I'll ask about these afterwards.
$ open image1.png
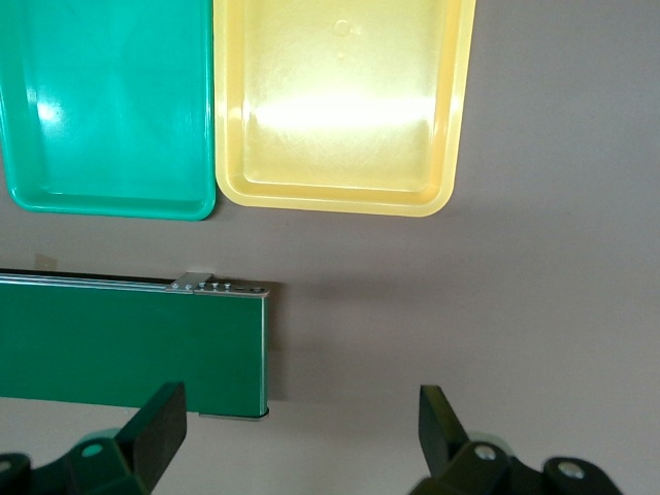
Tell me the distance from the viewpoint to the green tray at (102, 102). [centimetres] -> 46.3 cm
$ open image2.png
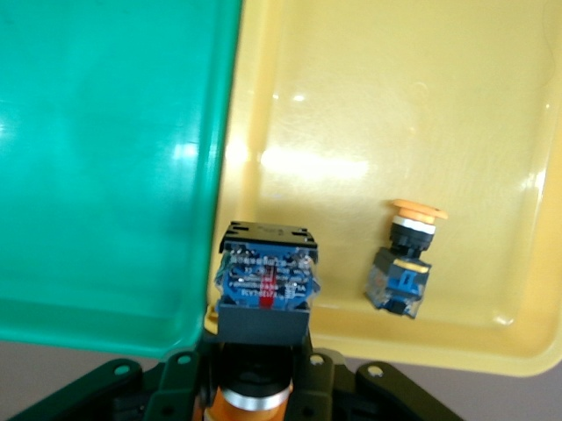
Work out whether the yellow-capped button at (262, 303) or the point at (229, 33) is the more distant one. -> the point at (229, 33)
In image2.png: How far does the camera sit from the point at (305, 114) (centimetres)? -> 25.2 cm
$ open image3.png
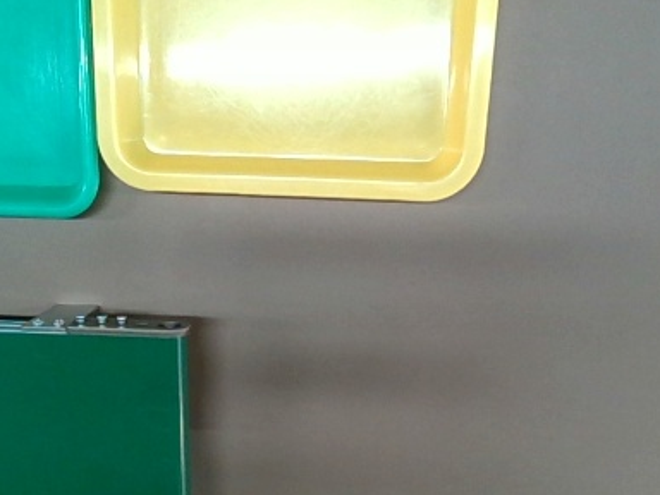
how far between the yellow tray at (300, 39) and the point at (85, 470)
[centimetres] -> 34.2 cm
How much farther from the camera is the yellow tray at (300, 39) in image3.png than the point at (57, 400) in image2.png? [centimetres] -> 37.8 cm
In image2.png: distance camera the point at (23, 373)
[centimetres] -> 26.3 cm
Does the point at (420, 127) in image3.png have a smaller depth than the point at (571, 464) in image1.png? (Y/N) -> N
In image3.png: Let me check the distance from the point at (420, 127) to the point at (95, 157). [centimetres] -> 23.1 cm
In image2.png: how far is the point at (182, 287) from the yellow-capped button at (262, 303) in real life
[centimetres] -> 14.9 cm
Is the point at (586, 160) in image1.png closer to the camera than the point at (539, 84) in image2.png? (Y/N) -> N
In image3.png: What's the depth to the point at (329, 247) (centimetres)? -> 49.9 cm
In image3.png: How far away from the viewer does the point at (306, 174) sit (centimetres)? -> 47.3 cm
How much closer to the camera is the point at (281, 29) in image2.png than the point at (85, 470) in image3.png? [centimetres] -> 21.4 cm
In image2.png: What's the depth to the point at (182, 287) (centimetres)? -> 25.4 cm
